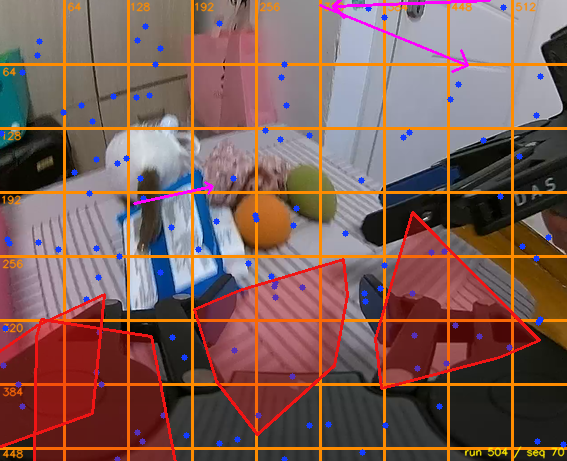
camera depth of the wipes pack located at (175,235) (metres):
0.221
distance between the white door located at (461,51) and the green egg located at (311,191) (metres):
0.729
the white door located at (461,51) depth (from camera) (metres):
0.685
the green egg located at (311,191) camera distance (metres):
0.286
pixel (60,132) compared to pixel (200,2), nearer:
pixel (60,132)
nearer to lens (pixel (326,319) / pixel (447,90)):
pixel (326,319)
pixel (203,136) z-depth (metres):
1.029
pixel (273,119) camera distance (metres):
0.747
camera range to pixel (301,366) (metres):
0.193
